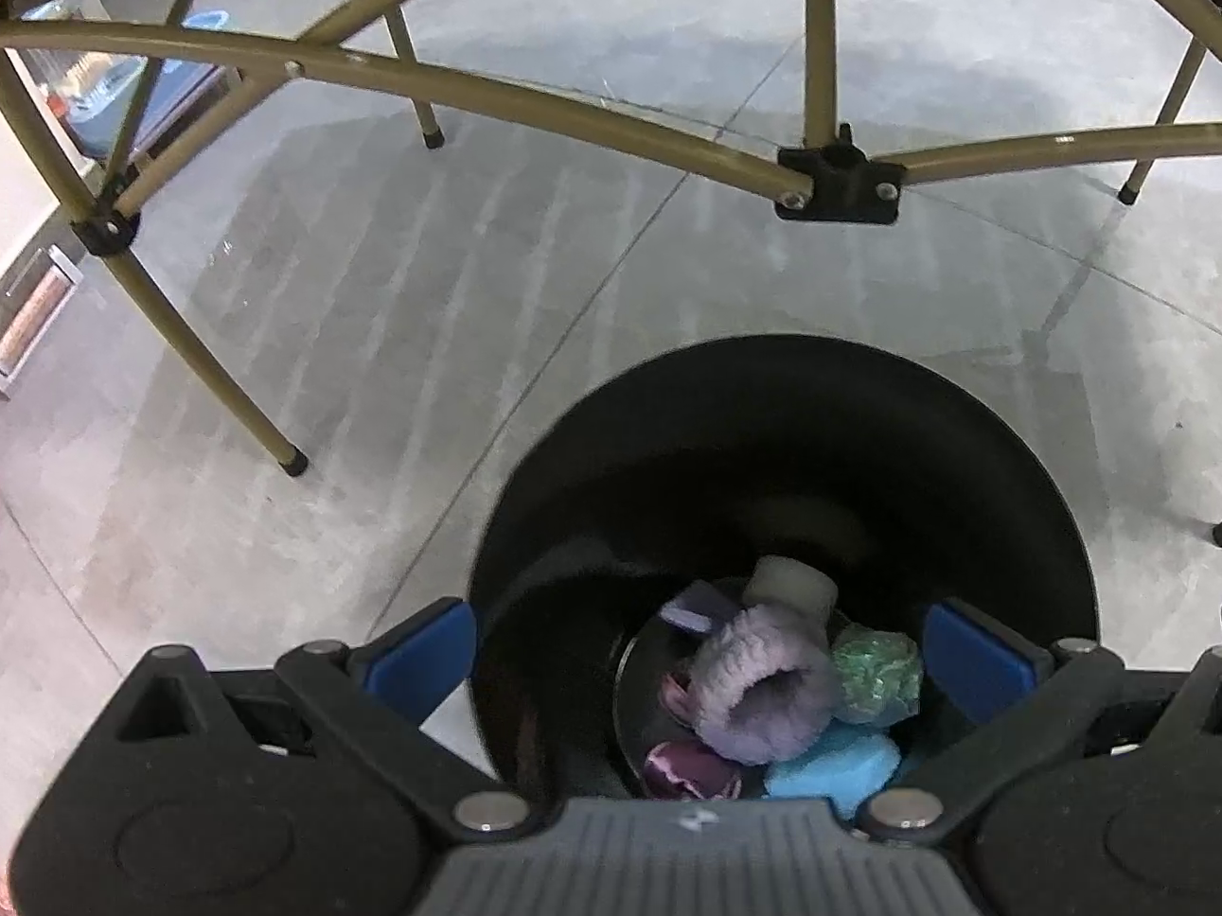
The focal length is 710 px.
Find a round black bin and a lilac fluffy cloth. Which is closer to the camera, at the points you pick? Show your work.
Round black bin: pixel (834, 454), depth ≈ 32.3 cm
Lilac fluffy cloth: pixel (765, 690), depth ≈ 37.6 cm
Depths: 32.3 < 37.6
Closer to the camera: round black bin
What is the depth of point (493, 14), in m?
0.899
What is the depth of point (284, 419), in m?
0.569
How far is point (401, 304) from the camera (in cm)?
62.7
